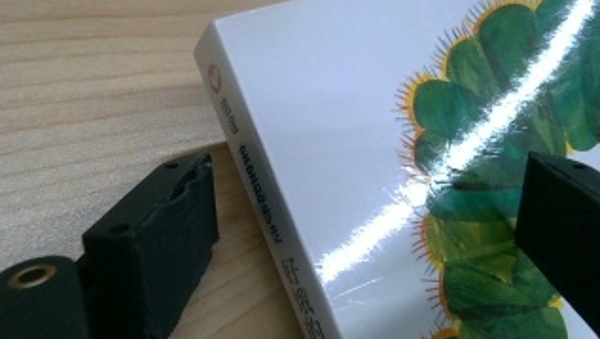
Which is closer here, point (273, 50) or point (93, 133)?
point (273, 50)

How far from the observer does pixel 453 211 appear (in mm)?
89

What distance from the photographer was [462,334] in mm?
87

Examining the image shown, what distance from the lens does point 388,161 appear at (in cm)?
8.6

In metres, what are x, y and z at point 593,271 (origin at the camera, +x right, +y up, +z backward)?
(0.051, -0.018, -0.068)

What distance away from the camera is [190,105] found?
12.8 cm

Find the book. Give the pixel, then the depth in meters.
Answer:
(351, 114), 0.084 meters

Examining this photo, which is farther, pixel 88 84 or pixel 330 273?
pixel 88 84

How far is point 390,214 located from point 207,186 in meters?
0.04

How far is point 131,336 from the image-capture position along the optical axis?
6.6 centimetres

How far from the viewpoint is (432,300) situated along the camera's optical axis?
0.09 m

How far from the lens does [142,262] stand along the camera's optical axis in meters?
0.06

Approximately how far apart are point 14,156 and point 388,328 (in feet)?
0.31

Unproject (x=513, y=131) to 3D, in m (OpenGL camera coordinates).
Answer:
(0.052, 0.009, -0.096)

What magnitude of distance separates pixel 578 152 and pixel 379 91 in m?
0.06

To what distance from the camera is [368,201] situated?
0.275ft
